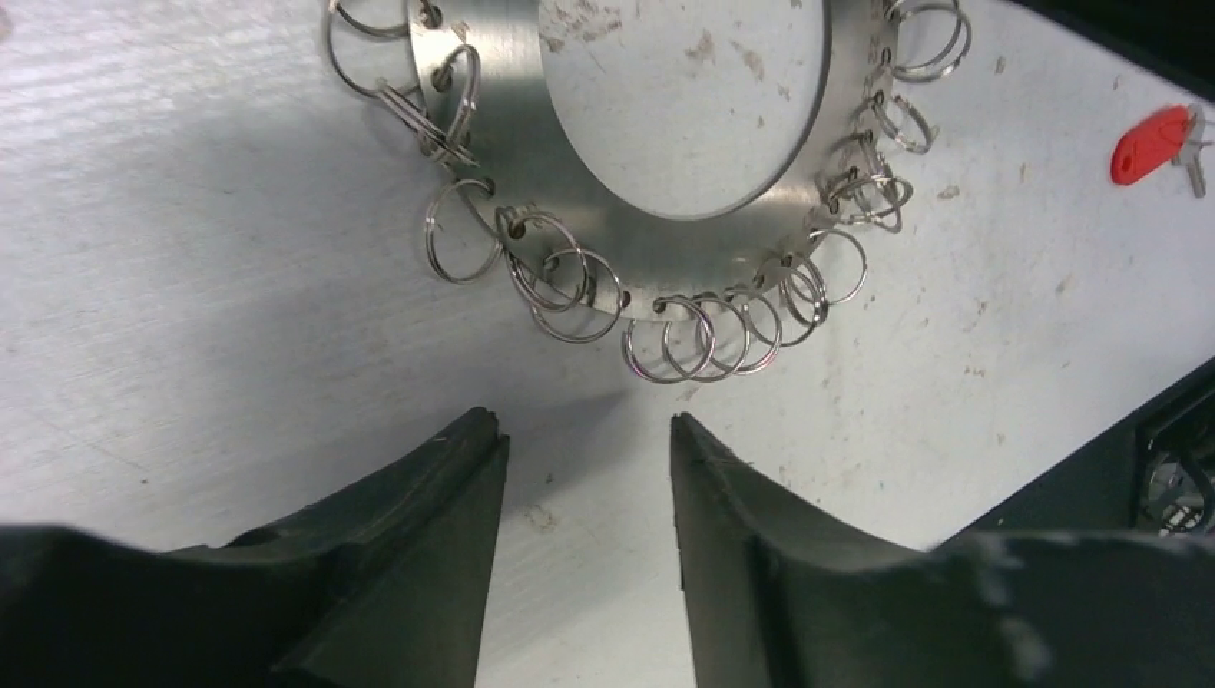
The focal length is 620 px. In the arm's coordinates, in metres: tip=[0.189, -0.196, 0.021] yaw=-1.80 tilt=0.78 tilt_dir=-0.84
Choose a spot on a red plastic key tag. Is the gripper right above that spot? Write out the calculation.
Red plastic key tag: pixel (1154, 142)
Where the gripper would land: (558, 403)
Gap right in the picture ≈ 0.277 m
Gap up in the picture ≈ 0.073 m
Picture right, in the arm's axes = (cos(yaw), sin(yaw)) = (cos(-1.80), sin(-1.80)) = (-0.227, -0.974)
Picture up, in the arm's axes = (-sin(yaw), cos(yaw)) = (0.974, -0.227)
Move = gap right × picture right + gap up × picture up = 0.277 × (-0.227, -0.974) + 0.073 × (0.974, -0.227) = (0.008, -0.286) m
New position = tip + move = (0.189, -0.196) + (0.008, -0.286) = (0.197, -0.482) m
Length of the move = √(0.008² + (-0.286)²) = 0.286 m
Lined up (within 0.02 m)? 0.286 ≥ 0.02, so no
